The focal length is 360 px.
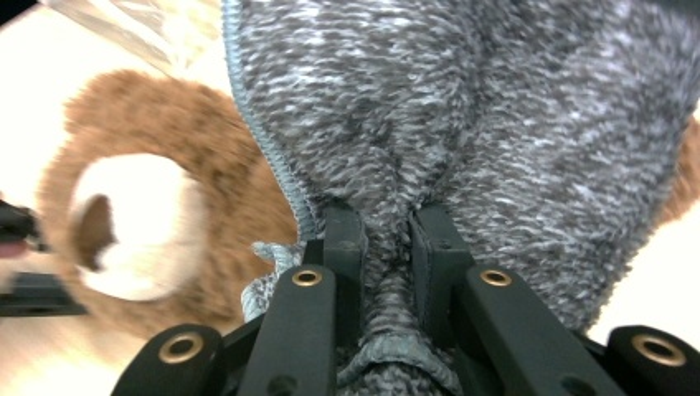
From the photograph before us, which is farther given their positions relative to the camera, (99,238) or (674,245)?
(674,245)

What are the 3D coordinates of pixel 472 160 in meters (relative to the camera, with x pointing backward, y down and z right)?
(-0.101, -0.010, 0.035)

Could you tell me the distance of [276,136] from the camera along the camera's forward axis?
0.09 metres

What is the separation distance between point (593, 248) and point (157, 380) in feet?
0.34

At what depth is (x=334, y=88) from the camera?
3.38 inches

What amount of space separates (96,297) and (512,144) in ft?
0.62

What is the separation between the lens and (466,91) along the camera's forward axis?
0.305 feet

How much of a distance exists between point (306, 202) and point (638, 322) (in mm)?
221

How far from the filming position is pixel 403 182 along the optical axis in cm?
9.3

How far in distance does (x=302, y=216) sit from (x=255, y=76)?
3.8 cm

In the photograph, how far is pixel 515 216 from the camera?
0.311ft

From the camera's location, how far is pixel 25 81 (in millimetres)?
346

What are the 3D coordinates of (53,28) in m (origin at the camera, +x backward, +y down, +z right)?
(-0.389, -0.184, -0.322)

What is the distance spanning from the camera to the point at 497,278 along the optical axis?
0.07 m

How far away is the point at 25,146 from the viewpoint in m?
0.30

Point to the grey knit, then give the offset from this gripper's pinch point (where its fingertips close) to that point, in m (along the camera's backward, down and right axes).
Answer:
[385, 264], offset (0.020, 0.011, 0.000)

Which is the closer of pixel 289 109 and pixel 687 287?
pixel 289 109
